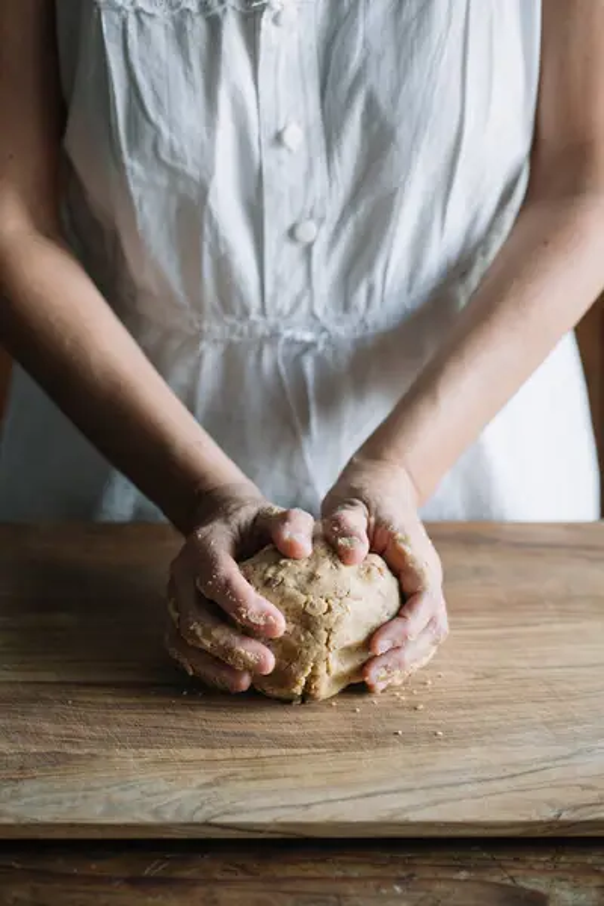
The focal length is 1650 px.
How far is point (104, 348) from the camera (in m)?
1.299
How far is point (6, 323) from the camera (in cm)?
133.4
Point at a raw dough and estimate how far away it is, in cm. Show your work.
Location: (322, 618)
Endpoints: (301, 698), (334, 553)
Span in pixels = √((334 - 301)² + (698 - 553)²) = 149 px
Real span ≈ 10.5 cm
Depth = focal length · real span / span in pixels = 1650 · 10.5 / 149 = 116.3 cm
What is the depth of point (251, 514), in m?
1.218
